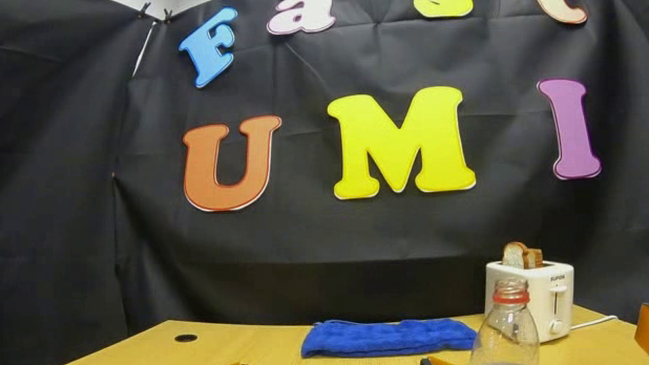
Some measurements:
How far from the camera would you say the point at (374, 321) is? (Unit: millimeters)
Around 723 mm
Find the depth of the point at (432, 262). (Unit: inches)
Around 28.0 in
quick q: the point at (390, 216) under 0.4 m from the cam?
Nope
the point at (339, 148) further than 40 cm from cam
Yep
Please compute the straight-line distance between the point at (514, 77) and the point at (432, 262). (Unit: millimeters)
Around 597 mm
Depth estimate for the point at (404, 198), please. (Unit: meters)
Around 0.772 m
